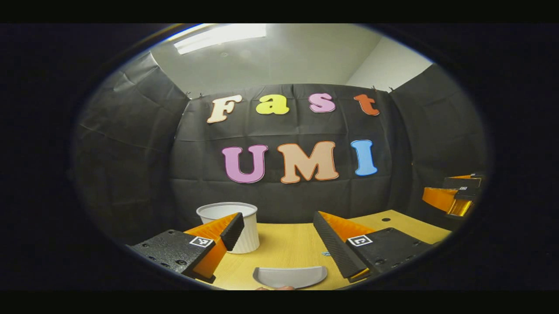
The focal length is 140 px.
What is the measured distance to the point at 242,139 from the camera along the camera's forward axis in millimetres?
529

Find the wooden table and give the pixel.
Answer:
(284, 244)

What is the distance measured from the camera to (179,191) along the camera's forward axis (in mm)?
505

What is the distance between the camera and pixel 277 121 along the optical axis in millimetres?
535

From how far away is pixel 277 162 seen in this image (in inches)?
20.10

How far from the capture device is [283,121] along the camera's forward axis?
1.751ft

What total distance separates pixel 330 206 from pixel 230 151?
46.1 centimetres

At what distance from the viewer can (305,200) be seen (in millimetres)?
495

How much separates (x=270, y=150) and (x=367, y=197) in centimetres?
46.6

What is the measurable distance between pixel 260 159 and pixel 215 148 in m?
0.195

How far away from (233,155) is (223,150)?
0.170 feet

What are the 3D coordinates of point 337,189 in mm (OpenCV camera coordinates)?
(227, 133, 495)

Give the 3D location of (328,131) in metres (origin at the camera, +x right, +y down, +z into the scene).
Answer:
(0.197, -0.126, 0.521)

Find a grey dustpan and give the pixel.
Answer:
[290,276]

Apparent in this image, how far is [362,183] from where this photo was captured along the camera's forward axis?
49.4cm

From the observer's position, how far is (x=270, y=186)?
1.646 feet

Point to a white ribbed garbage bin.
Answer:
(249, 233)
